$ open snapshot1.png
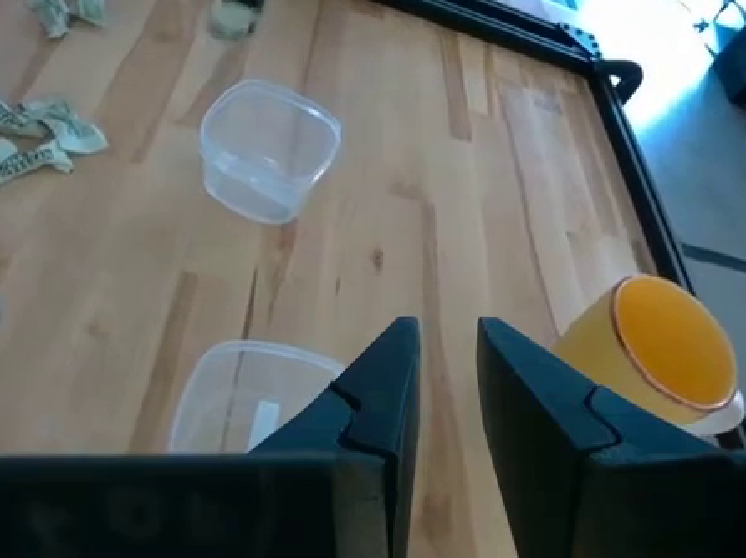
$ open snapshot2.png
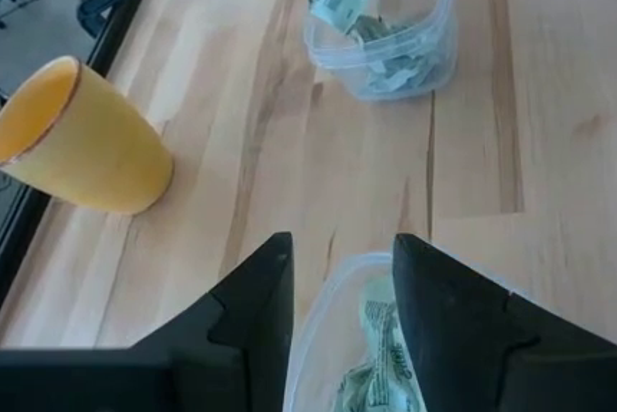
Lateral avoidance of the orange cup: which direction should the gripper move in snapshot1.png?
left
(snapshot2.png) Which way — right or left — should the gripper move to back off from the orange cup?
right
